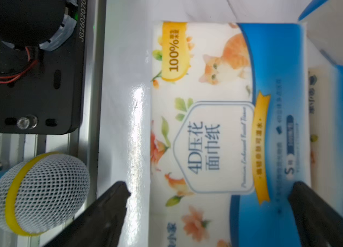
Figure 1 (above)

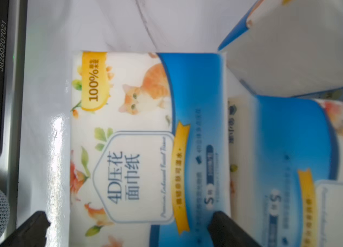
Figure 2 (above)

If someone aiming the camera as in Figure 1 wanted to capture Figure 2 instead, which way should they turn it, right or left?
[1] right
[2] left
1
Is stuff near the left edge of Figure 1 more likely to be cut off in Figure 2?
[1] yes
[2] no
1
